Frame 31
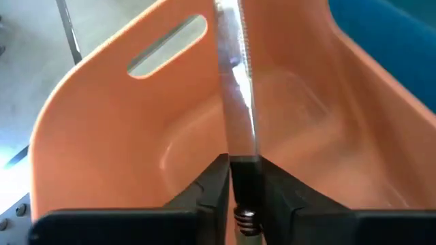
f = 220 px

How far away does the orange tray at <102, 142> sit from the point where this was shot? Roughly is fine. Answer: 125mm
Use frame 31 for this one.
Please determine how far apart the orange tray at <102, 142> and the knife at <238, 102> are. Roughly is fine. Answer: 86mm
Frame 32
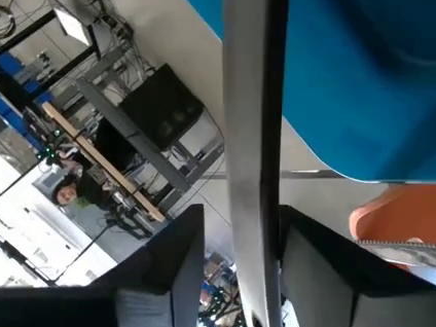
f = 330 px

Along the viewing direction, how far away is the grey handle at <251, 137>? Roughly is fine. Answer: 81mm
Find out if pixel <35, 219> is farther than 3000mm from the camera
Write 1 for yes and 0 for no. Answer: 1
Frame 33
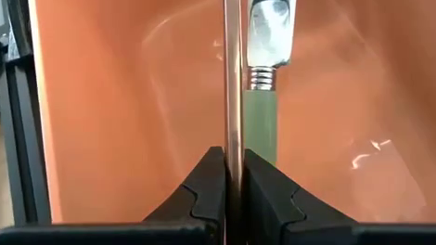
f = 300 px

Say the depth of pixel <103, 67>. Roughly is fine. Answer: 139mm
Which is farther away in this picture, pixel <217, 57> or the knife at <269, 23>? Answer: Pixel <217, 57>
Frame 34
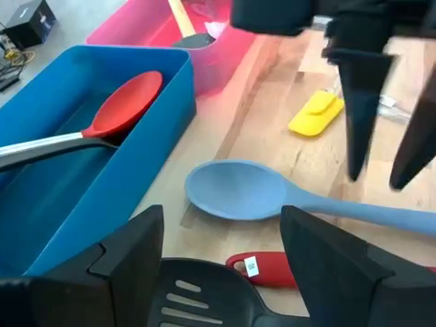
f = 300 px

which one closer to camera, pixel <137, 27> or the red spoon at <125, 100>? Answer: The red spoon at <125, 100>
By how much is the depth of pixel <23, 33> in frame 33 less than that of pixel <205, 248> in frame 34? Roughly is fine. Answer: 59mm
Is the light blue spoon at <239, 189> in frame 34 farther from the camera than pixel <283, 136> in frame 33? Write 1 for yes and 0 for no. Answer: 1
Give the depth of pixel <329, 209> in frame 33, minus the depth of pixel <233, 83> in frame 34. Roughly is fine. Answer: -290mm
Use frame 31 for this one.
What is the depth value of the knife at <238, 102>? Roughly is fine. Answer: 85mm
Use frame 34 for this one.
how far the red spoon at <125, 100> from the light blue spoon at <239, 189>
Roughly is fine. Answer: 170mm
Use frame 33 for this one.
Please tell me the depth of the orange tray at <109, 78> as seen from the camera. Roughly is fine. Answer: 141mm
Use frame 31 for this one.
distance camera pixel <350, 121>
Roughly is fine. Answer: 123mm
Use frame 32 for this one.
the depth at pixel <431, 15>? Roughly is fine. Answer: 135mm
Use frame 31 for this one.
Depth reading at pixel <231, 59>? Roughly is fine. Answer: 87mm
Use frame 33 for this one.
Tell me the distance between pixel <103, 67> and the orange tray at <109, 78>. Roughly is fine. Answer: 6mm
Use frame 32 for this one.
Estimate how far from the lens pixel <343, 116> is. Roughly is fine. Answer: 149mm
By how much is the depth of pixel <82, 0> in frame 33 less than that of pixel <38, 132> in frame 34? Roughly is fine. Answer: 197mm
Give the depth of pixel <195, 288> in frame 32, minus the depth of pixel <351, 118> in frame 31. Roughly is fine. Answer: -40mm
